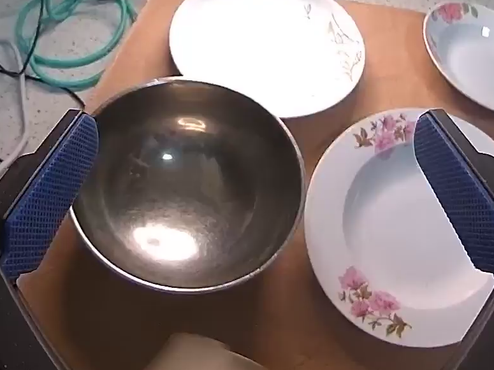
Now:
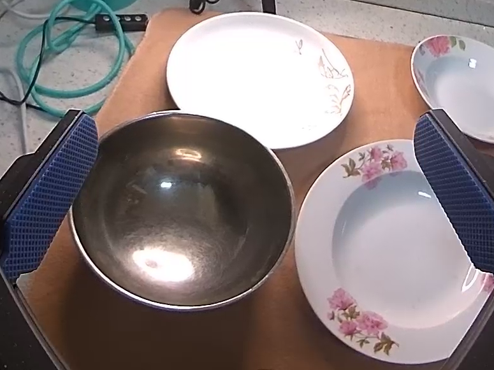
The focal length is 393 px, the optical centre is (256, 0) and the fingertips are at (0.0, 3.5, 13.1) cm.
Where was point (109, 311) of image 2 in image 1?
[110, 292]
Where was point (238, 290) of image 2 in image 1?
[245, 269]
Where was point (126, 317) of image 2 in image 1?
[128, 298]
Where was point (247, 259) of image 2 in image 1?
[254, 235]
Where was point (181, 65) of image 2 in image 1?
[184, 30]
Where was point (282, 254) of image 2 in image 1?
[292, 229]
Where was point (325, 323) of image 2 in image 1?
[336, 304]
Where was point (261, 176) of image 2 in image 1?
[270, 147]
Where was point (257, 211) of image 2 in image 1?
[265, 184]
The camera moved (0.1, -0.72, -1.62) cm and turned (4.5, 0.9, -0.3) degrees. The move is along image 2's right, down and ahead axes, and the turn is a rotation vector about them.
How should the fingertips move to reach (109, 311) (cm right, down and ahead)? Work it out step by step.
Match in image 1: (110, 292)
Lens distortion: too large to triangulate
Estimated depth ≈ 19.5 cm
Right of the camera ≈ -10.2 cm
Down from the camera ≈ 21.7 cm
From the fingertips = (right, down, depth) - fingertips = (-10.2, 21.7, 19.5) - (0.0, 3.5, 13.1) = (-10.2, 18.2, 6.4) cm
Between the fingers? no
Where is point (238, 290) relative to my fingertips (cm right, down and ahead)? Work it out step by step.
Match in image 1: (245, 269)
Lens distortion: too large to triangulate
Estimated depth ≈ 18.2 cm
Right of the camera ≈ -1.1 cm
Down from the camera ≈ 16.8 cm
From the fingertips = (right, down, depth) - fingertips = (-1.1, 16.8, 18.2) - (0.0, 3.5, 13.1) = (-1.1, 13.3, 5.1) cm
Between the fingers? no
